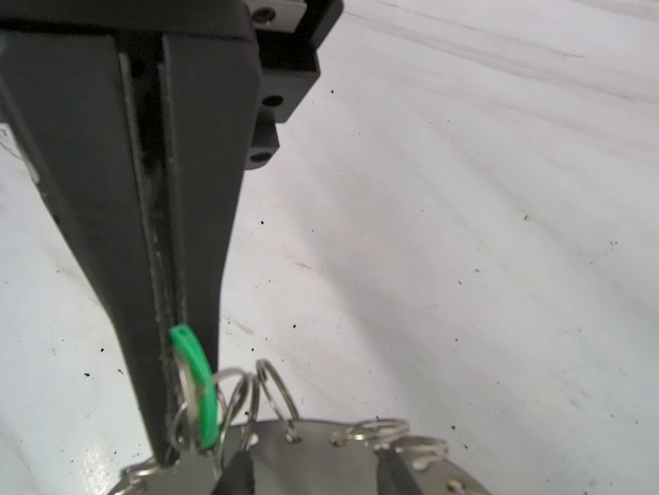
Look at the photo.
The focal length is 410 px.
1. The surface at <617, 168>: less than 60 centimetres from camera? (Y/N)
Y
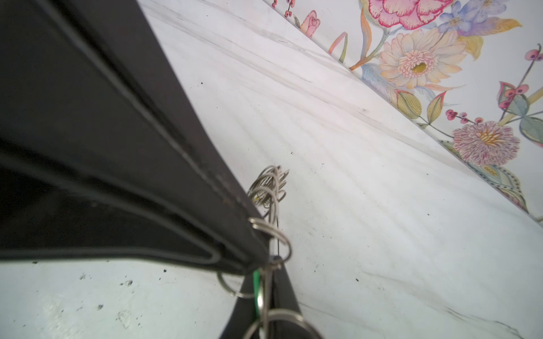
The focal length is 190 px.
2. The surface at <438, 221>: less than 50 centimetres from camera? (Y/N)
Y
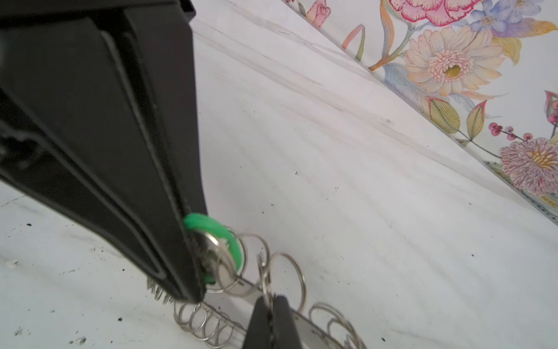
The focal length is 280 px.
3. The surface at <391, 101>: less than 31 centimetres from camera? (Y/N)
N
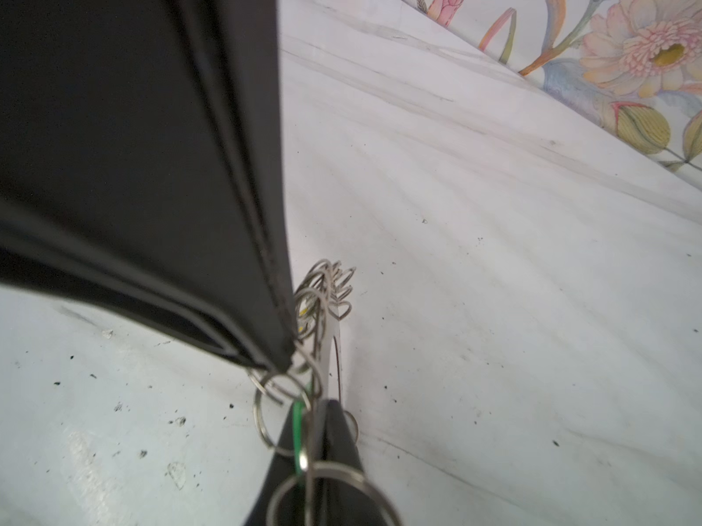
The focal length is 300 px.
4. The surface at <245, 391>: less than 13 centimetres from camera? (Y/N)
N
